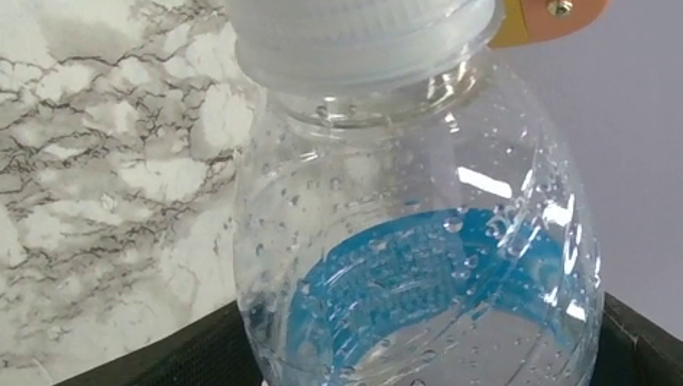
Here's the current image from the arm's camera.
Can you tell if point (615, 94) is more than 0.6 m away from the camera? yes
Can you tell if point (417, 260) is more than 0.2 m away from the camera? no
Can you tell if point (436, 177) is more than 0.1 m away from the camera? no
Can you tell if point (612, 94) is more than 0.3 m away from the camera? yes
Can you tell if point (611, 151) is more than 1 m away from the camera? no
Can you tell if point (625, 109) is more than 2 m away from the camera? no
